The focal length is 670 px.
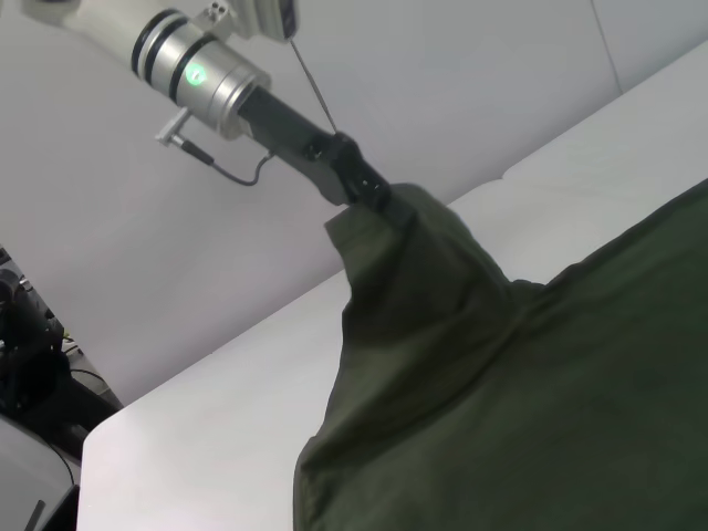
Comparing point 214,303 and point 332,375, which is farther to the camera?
point 214,303

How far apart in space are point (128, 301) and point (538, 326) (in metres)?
0.49

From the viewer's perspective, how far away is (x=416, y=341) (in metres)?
0.52

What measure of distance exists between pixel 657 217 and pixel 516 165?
1.026ft

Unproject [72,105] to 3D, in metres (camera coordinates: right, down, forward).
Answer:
(-0.304, -0.171, 0.715)

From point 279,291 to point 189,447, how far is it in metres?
0.27

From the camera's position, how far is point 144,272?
787 millimetres

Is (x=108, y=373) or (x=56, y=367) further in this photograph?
(x=56, y=367)

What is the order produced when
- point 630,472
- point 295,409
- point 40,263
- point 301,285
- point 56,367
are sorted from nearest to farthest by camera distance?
point 630,472
point 295,409
point 40,263
point 301,285
point 56,367

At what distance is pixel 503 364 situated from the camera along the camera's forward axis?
0.49 m

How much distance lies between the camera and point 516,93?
2.938 feet

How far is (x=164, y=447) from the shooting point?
2.137 ft

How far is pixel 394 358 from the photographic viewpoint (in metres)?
0.52

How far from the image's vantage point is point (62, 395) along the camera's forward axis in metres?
1.68

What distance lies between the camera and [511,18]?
2.843 feet

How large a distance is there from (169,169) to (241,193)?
0.282 feet

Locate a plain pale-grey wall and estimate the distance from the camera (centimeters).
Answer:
(465,76), 86.5 centimeters

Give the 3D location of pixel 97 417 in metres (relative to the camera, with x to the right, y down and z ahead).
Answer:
(-0.681, 0.389, 1.755)
